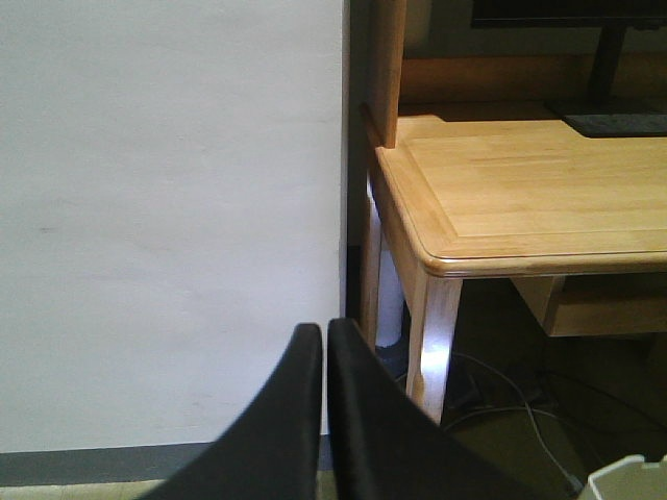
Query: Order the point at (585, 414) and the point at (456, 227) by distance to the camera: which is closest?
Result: The point at (456, 227) is nearer.
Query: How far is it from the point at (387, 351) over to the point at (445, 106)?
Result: 672 mm
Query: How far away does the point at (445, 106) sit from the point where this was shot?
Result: Looks like 924 mm.
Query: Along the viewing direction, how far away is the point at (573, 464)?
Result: That's 1142 mm.
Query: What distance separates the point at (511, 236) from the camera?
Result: Maybe 541 mm.
